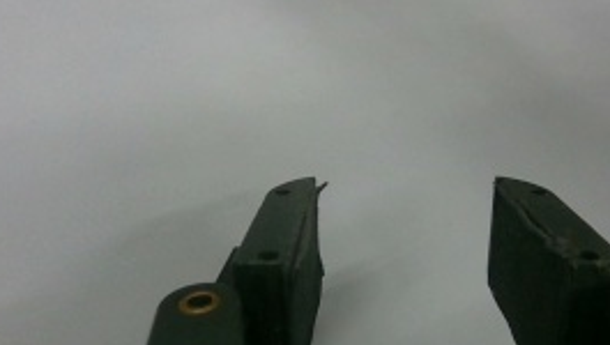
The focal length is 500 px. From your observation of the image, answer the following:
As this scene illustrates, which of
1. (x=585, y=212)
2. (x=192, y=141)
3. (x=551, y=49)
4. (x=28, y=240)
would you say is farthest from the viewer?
(x=551, y=49)

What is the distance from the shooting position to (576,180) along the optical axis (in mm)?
183

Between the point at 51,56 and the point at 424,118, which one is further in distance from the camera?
the point at 424,118

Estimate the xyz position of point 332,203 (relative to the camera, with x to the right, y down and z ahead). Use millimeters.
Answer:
(9, 9, 148)

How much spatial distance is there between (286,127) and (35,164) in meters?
0.068

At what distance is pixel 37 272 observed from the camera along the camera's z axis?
0.385 ft

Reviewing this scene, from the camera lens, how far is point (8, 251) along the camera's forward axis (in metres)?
0.119

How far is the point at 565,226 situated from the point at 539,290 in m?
0.011

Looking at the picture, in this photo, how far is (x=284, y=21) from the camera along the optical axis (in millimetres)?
191

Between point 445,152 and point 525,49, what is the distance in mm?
94

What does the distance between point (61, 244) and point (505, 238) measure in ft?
0.324

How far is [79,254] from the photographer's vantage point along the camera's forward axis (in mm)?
122

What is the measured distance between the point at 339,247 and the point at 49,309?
0.070 m

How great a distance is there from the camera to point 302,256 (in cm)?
8.0

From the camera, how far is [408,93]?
186mm

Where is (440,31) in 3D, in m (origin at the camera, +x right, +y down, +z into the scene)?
(0.060, -0.063, 0.217)

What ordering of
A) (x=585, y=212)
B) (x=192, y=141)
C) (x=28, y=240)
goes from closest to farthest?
(x=28, y=240) → (x=192, y=141) → (x=585, y=212)

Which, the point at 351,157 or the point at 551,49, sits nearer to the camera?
the point at 351,157

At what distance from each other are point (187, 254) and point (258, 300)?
0.060 meters

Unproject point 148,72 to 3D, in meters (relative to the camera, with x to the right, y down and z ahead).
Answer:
(-0.047, -0.030, 0.160)

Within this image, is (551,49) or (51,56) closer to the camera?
(51,56)

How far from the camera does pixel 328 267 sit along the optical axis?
13.5cm

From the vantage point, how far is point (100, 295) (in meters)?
0.118
